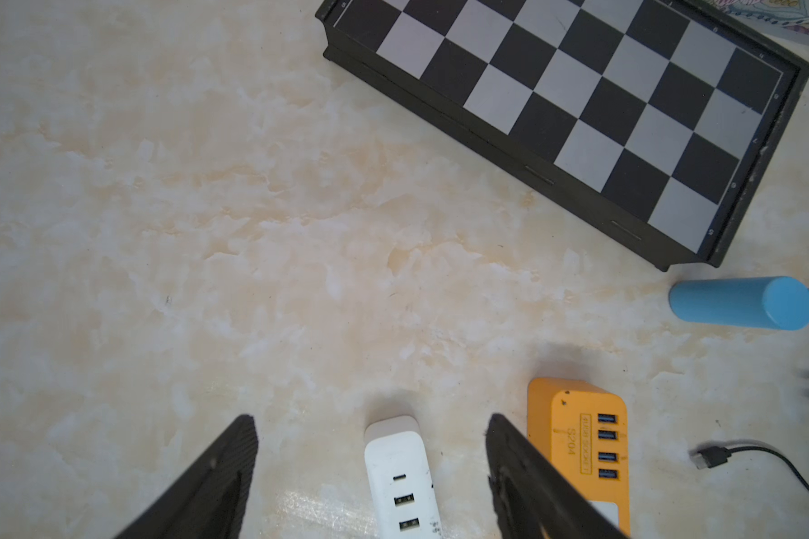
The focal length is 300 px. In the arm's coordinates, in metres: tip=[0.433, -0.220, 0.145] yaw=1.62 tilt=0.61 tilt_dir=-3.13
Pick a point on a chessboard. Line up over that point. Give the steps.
Chessboard: at (628, 101)
Going straight down, the gripper lands at: (368, 359)
Offset right in the image ≈ 0.178 m
Offset up in the image ≈ 0.166 m
Image right, in the arm's axes = (cos(yaw), sin(yaw)) = (cos(1.62), sin(1.62)) = (-0.049, 0.999)
Image up, in the arm's axes = (-sin(yaw), cos(yaw)) = (-0.999, -0.049)
Move = offset right × image right + offset up × image up = 0.178 × (-0.049, 0.999) + 0.166 × (-0.999, -0.049) = (-0.175, 0.170) m
New position = tip + move = (0.433, -0.220) + (-0.175, 0.170) = (0.258, -0.050) m
Length of the move = √((-0.175)² + 0.170²) = 0.244 m
Lined up before moving (within 0.02 m)? 0.244 ≥ 0.02, so no
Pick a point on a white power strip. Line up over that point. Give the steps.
White power strip: at (396, 458)
Going straight down, the gripper lands at: (368, 359)
Offset right in the image ≈ 0.017 m
Offset up in the image ≈ -0.055 m
Image right, in the arm's axes = (cos(yaw), sin(yaw)) = (cos(1.62), sin(1.62)) = (-0.049, 0.999)
Image up, in the arm's axes = (-sin(yaw), cos(yaw)) = (-0.999, -0.049)
Move = offset right × image right + offset up × image up = 0.017 × (-0.049, 0.999) + (-0.055) × (-0.999, -0.049) = (0.054, 0.020) m
New position = tip + move = (0.433, -0.220) + (0.054, 0.020) = (0.487, -0.200) m
Length of the move = √(0.054² + 0.020²) = 0.058 m
Lined up before moving (within 0.02 m)? 0.058 ≥ 0.02, so no
